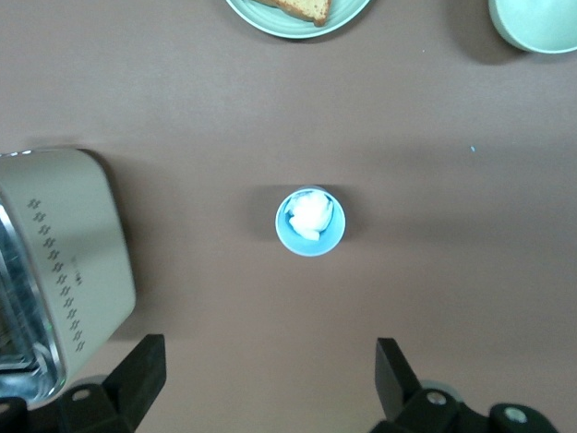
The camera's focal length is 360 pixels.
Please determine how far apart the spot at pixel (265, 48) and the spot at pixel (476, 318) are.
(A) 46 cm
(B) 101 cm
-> A
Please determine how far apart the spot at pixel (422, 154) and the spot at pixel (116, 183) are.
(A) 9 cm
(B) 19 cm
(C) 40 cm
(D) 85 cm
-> C
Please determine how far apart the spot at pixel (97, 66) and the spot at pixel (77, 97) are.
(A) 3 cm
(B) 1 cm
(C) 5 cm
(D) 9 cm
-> C
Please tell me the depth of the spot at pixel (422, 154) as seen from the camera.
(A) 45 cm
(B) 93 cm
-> A
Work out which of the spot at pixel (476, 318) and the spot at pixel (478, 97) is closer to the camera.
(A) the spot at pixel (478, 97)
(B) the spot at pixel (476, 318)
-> A
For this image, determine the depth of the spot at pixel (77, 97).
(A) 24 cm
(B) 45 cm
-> B
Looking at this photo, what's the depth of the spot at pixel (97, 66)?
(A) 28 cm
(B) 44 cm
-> B
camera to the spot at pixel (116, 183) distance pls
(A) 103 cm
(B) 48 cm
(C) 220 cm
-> B
